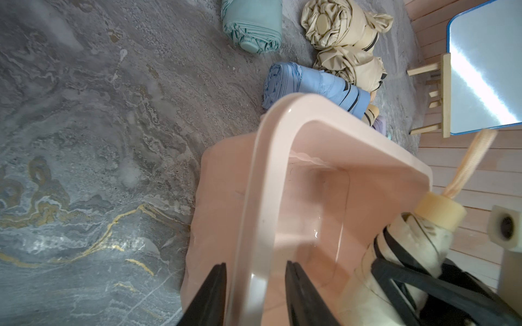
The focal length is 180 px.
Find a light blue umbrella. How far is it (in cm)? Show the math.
Position in the image: (252, 18)
Endpoints: (223, 26), (281, 26)
Span in the image = 281 - 223 = 58 px
Actual span ~ 6.3 cm
Distance = focal length * actual span / span in the image = 180 * 6.3 / 58 = 19.6 cm
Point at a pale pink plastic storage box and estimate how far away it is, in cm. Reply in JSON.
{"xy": [258, 220], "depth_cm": 8.2}
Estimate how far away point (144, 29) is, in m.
0.161
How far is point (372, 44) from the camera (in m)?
0.299
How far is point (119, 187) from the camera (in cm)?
16.2
